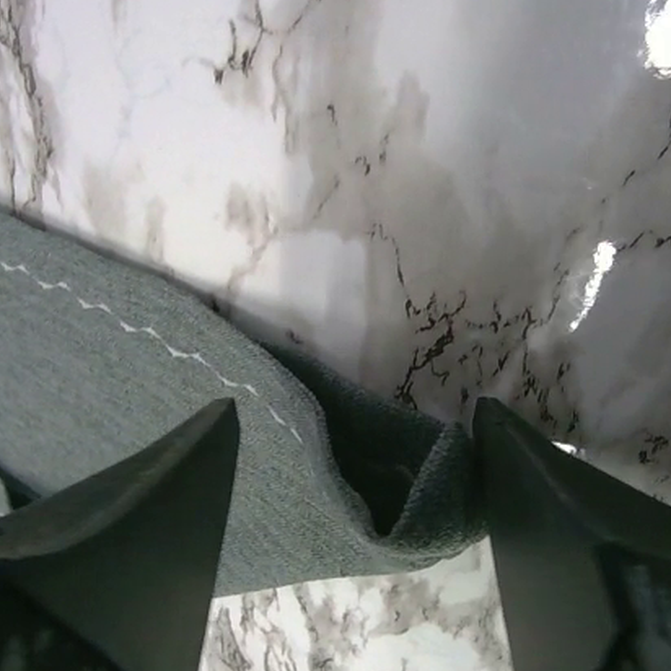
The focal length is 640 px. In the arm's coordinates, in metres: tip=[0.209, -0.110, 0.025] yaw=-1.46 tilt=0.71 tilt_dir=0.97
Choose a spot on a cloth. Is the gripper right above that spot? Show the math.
Cloth: at (31, 355)
Spot straight below the gripper: (397, 382)
Gap right in the image ≈ -0.173 m
Gap up in the image ≈ -0.037 m, after correcting for the viewing angle (in raw pixels, the point is above the landing spot)
Image right, in the arm's axes = (cos(yaw), sin(yaw)) = (cos(-1.46), sin(-1.46)) = (0.111, -0.994)
Image up, in the arm's axes = (-sin(yaw), cos(yaw)) = (0.994, 0.111)
Move = gap right · image right + gap up · image up = -0.173 · (0.111, -0.994) + (-0.037) · (0.994, 0.111) = (-0.056, 0.168) m
New position = tip + move = (0.209, -0.110) + (-0.056, 0.168) = (0.153, 0.058) m
Distance to move = √((-0.056)² + 0.168²) = 0.177 m
Lined up (within 0.02 m)? 0.177 ≥ 0.02, so no
